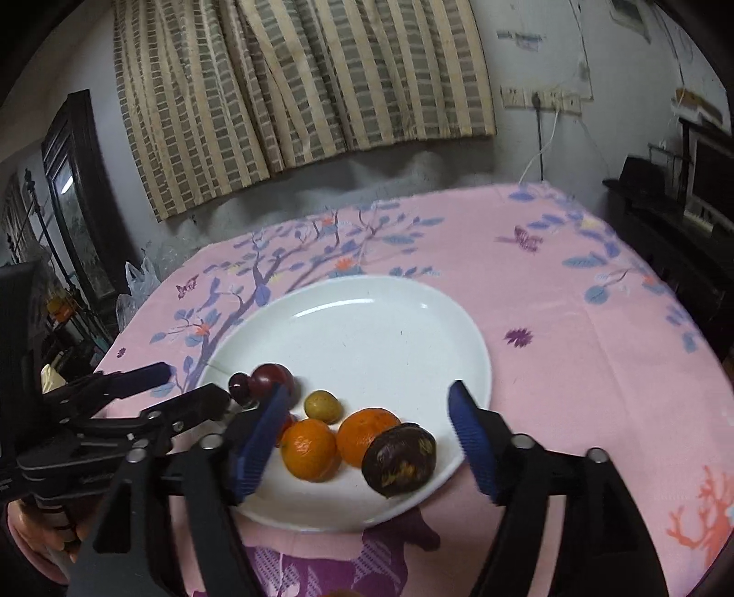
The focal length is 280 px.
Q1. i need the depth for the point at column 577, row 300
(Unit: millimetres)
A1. 235 mm.

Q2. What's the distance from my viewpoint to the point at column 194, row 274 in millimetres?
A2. 524 mm.

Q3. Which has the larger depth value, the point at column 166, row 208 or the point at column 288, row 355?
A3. The point at column 166, row 208.

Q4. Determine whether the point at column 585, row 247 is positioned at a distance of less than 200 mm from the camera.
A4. No.

